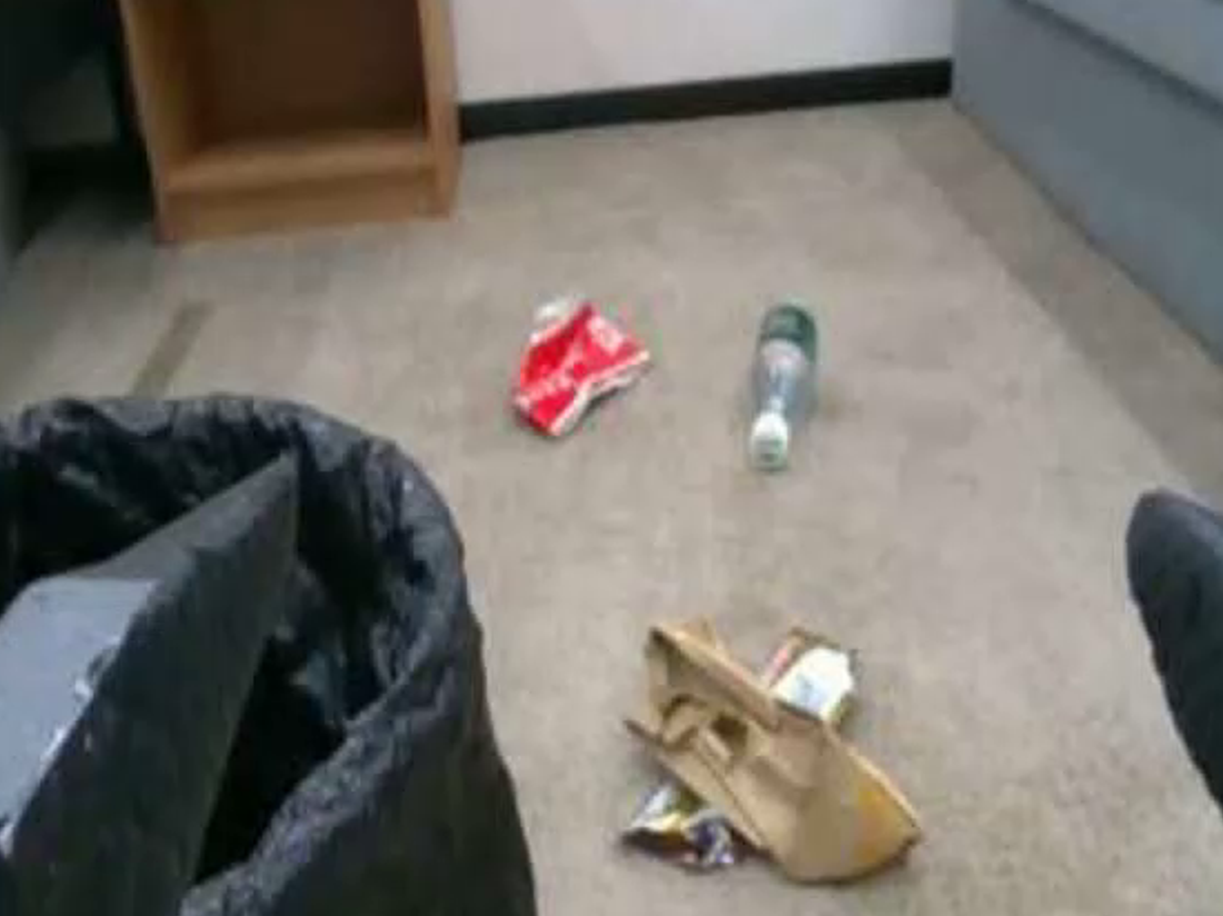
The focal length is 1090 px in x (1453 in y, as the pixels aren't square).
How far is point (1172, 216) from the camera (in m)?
1.105
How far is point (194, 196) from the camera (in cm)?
149.8
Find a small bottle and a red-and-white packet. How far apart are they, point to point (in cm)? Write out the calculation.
Small bottle: pixel (786, 361), depth ≈ 99.3 cm
Red-and-white packet: pixel (579, 361), depth ≈ 109.2 cm
Gap across the image ≈ 19.3 cm
Depth gap = 109.2 − 99.3 = 9.9 cm
Straight-line distance = √(gap across the image² + depth gap²) = √(19.3² + 9.9²) = 21.7 cm
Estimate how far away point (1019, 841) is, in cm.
63.2
